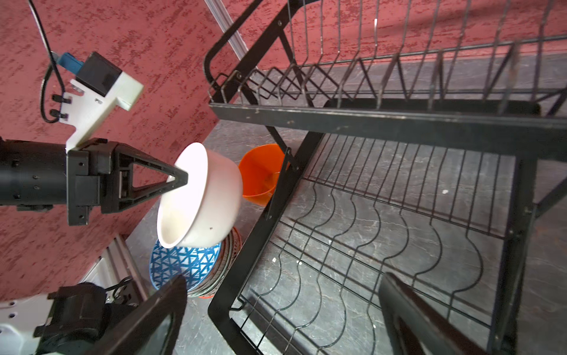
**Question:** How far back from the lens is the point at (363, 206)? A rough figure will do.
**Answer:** 31 centimeters

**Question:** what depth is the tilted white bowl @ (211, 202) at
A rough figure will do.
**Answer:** 21 centimeters

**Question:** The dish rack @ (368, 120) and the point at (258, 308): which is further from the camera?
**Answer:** the point at (258, 308)

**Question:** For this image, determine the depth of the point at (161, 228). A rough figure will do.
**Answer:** 25 centimeters

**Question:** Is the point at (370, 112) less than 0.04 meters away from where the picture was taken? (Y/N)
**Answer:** N

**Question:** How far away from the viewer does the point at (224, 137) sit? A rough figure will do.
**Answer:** 64 centimeters

